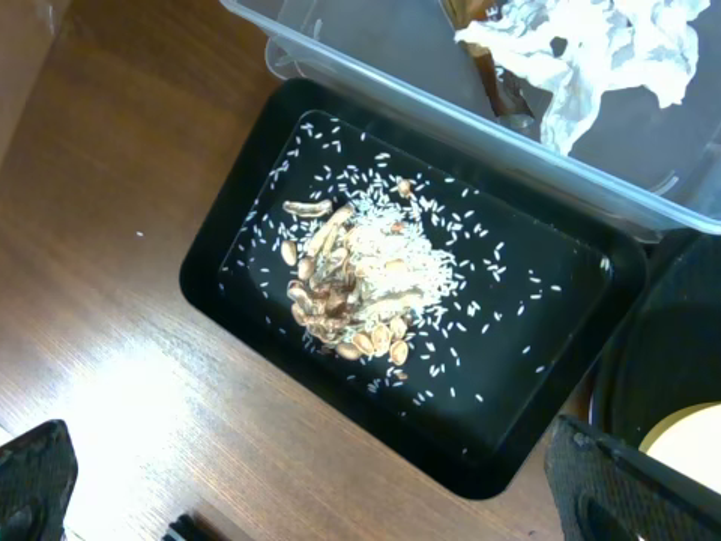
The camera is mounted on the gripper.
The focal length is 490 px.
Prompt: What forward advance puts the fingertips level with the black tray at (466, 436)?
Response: 18.4 cm

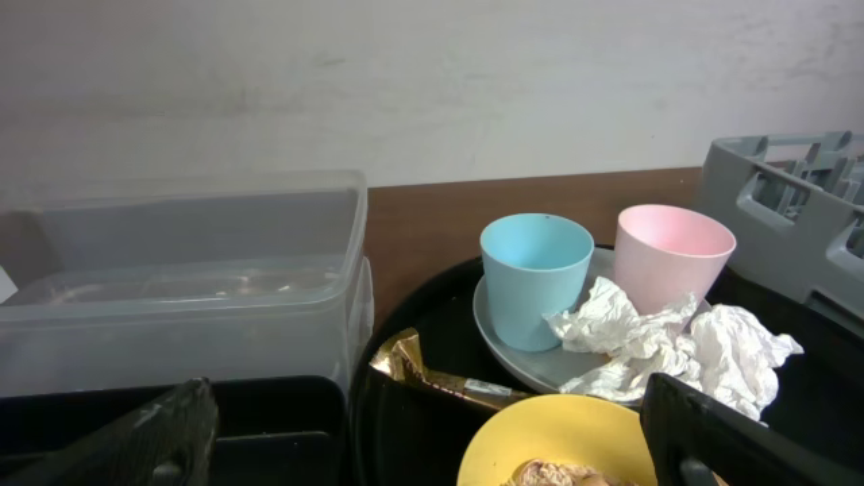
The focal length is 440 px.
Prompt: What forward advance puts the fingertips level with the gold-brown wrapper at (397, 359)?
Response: 16.6 cm

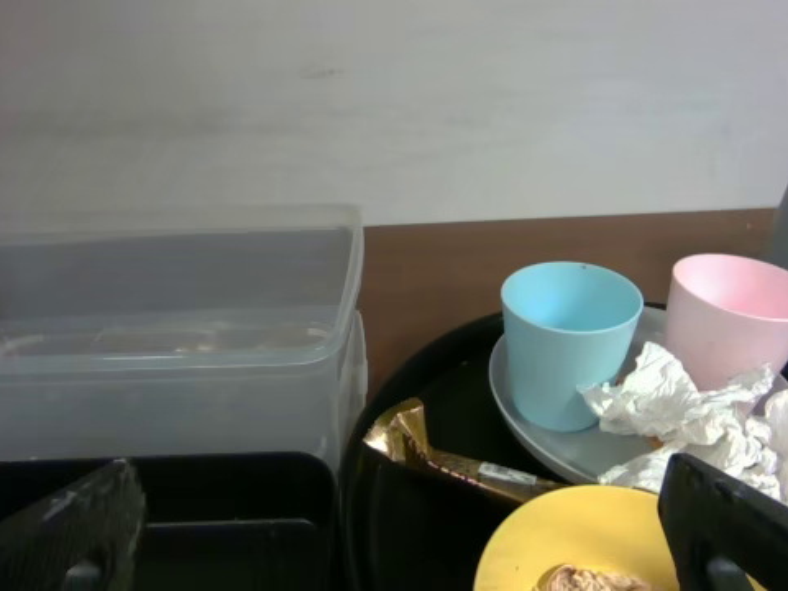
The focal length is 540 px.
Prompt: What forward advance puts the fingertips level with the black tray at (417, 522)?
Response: 12.9 cm

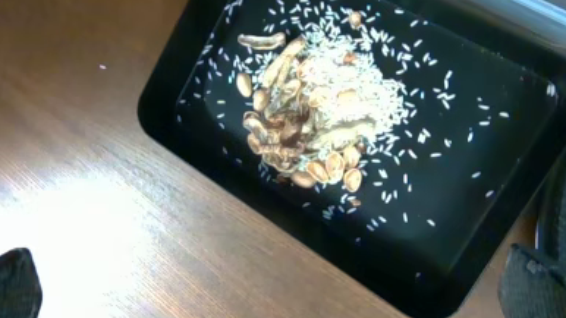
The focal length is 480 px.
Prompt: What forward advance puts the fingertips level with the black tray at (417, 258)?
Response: 18.7 cm

